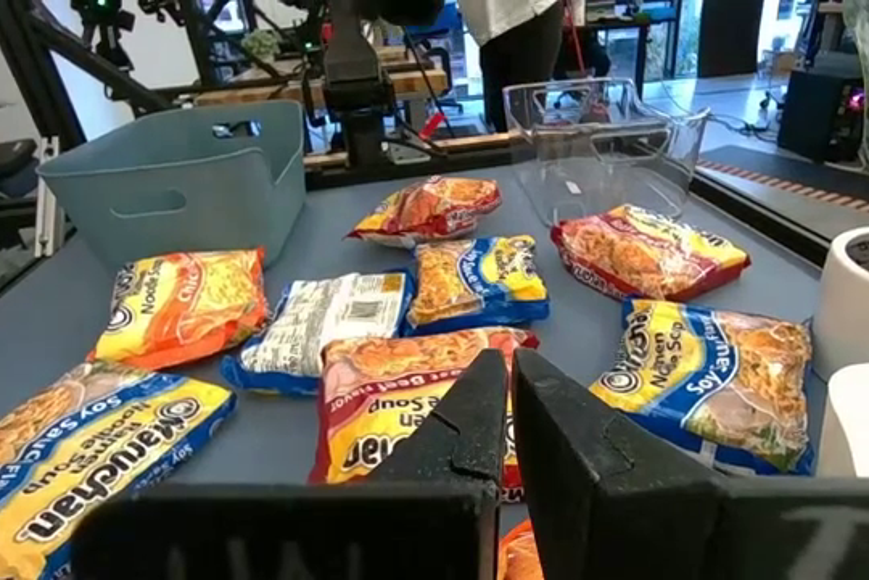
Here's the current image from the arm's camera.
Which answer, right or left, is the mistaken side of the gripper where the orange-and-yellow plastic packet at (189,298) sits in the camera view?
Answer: right
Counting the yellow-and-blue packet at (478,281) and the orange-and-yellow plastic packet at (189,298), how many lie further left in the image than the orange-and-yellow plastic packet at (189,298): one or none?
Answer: none
